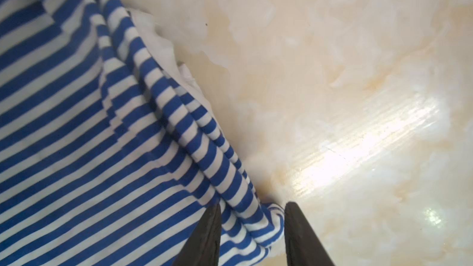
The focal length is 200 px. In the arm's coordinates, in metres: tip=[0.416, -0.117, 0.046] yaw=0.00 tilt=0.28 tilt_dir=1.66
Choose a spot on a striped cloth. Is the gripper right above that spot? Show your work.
Striped cloth: pixel (98, 159)
Spot straight below the gripper: (248, 205)
Error right in the image ≈ -0.090 m
Error up in the image ≈ 0.016 m
Image right, in the arm's axes = (cos(yaw), sin(yaw)) = (cos(0.00), sin(0.00)) = (1.000, 0.000)
Image up, in the arm's axes = (-sin(yaw), cos(yaw)) = (0.000, 1.000)
Move = error right × image right + error up × image up = -0.090 × (1.000, 0.000) + 0.016 × (0.000, 1.000) = (-0.090, 0.016) m
Goal = tip + move = (0.416, -0.117) + (-0.090, 0.016) = (0.326, -0.101) m
Distance to move = √((-0.090)² + 0.016²) = 0.091 m
Lined up (within 0.02 m)? 0.091 ≥ 0.02, so no
